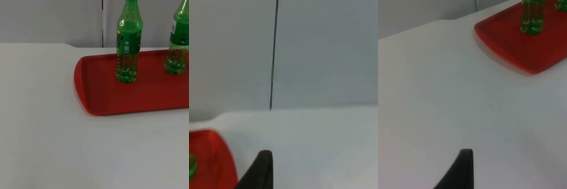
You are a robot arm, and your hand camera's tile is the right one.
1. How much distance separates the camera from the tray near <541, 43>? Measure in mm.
619 millimetres
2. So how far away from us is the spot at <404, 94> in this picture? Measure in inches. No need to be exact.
22 inches
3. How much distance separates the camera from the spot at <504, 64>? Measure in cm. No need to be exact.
59 centimetres
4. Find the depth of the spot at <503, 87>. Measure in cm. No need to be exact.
54 centimetres
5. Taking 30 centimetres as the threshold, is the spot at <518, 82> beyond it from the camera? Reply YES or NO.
YES
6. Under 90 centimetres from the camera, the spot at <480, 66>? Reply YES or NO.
YES
